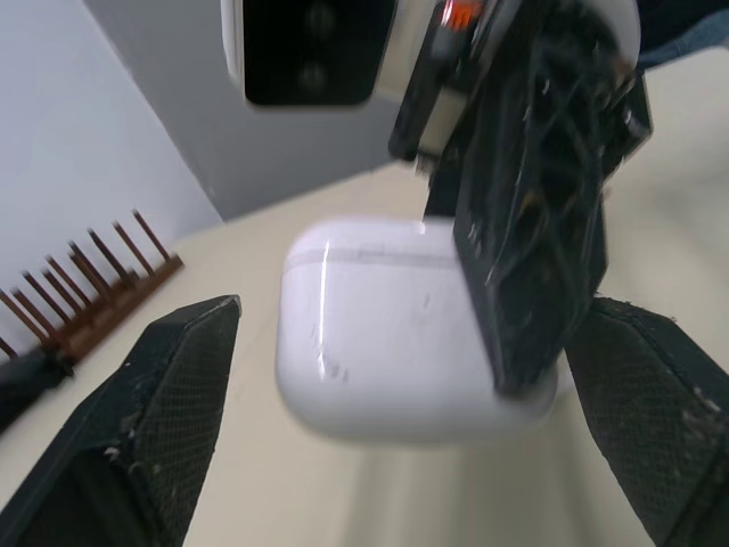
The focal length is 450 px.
Q1. Any idea how far the spot at pixel (363, 317) is from the spot at pixel (534, 296)? In cm, please.
A1. 3.1cm

Q2. What depth does the camera see the spot at pixel (363, 317) at? In cm, please.
A2. 8.4cm

Q3. How far away does the spot at pixel (214, 171) sit from the point where this was shot? In cm, please.
A3. 83.9cm

Q4. How far is the spot at pixel (497, 417) from where the picture was taken? In cm, please.
A4. 7.9cm

